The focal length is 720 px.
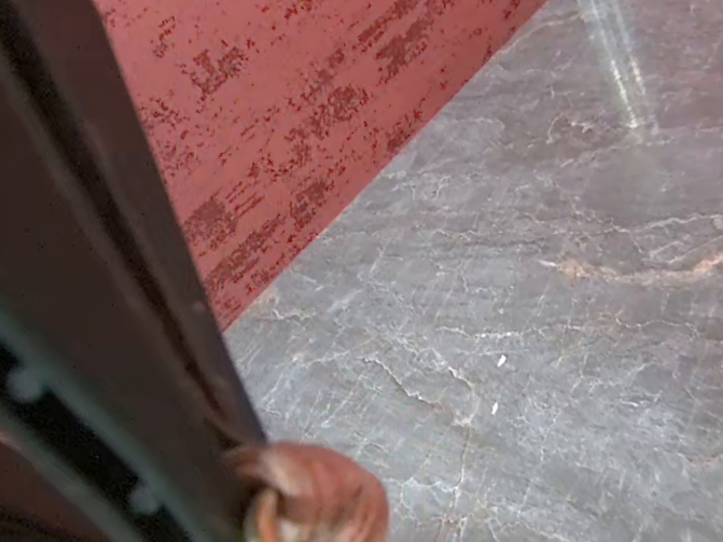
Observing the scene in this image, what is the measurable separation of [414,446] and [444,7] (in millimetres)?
414

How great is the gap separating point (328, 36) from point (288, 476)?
56.7 centimetres

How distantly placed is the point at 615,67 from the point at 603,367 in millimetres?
252

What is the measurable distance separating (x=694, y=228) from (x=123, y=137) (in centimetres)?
33.1

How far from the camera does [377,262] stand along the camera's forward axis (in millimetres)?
504

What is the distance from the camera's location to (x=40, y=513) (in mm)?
97

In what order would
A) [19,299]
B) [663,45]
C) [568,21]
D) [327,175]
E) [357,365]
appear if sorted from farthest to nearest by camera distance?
[327,175]
[568,21]
[663,45]
[357,365]
[19,299]

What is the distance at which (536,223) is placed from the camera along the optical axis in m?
0.43

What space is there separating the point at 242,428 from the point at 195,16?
520 mm

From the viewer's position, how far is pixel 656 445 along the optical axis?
282mm

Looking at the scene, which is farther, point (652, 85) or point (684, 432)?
point (652, 85)

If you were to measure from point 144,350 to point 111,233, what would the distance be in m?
0.01

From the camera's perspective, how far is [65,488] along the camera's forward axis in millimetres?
73

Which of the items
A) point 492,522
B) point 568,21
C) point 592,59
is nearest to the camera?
point 492,522

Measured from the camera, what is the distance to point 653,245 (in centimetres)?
36.4

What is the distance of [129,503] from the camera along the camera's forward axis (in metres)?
0.07

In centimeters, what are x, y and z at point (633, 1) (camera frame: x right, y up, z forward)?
(20.9, 19.1, 54.8)

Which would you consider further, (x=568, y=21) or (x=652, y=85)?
(x=568, y=21)

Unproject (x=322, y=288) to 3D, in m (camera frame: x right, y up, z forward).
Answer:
(-0.021, -0.013, 0.521)

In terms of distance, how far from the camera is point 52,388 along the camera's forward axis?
0.07 metres

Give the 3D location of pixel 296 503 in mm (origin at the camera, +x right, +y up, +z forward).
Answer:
(-6, -24, 81)

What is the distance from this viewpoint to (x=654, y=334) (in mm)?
324

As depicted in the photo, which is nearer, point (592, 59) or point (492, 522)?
point (492, 522)
